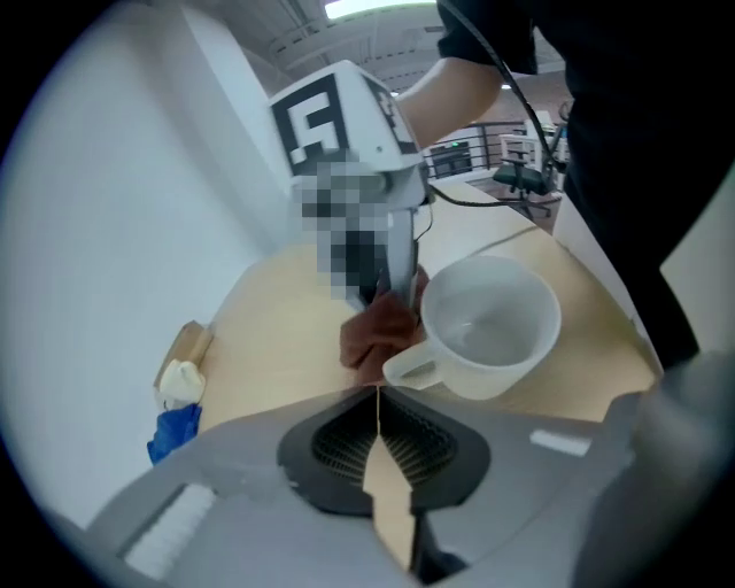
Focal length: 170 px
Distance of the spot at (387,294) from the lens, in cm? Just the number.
12.4
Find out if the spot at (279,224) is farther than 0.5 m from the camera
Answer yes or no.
Yes.
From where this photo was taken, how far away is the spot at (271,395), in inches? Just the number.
8.5
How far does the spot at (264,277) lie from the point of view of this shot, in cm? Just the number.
54.8
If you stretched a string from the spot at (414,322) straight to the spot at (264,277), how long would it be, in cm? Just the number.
58.6
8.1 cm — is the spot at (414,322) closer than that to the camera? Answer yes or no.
No.
